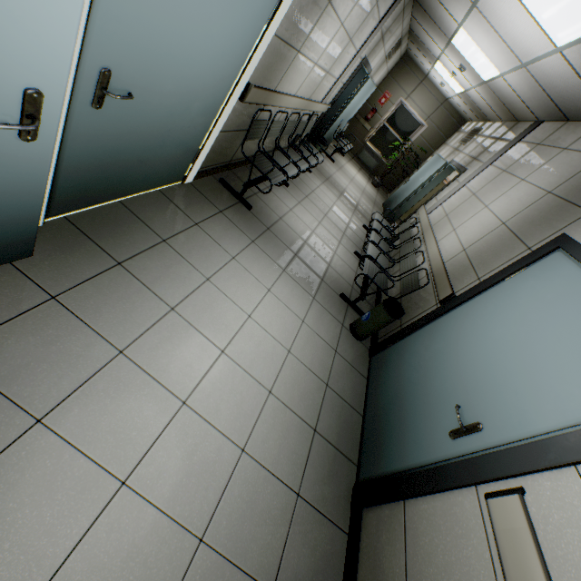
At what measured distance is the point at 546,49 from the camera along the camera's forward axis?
3.15m

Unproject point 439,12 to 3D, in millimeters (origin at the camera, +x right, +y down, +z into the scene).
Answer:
(2438, -4542, 4742)

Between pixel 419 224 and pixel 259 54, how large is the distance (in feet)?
14.4

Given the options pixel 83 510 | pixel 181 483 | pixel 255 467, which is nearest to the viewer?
pixel 83 510

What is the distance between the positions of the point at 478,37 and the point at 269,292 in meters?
4.94

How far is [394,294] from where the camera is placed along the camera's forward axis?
435 cm

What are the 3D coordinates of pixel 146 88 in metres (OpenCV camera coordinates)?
(-0.89, -1.25, 1.80)

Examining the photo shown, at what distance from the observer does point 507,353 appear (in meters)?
2.10

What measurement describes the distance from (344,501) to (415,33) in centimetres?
926

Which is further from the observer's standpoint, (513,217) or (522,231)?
(513,217)

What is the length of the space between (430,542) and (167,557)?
1397 mm

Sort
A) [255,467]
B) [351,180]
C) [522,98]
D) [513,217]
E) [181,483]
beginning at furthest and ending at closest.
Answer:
[351,180]
[522,98]
[513,217]
[255,467]
[181,483]

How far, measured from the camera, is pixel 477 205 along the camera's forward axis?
4.34m

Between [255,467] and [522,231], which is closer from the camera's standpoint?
[255,467]

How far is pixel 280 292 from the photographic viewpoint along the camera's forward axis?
3.19 metres

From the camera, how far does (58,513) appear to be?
125cm

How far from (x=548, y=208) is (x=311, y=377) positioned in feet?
9.66

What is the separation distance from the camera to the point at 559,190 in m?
3.03

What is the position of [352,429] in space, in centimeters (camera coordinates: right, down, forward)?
(57, 128, 267)

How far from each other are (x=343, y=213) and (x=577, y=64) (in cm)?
390

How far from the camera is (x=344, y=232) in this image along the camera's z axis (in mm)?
5672

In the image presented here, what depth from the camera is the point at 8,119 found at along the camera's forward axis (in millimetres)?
1094
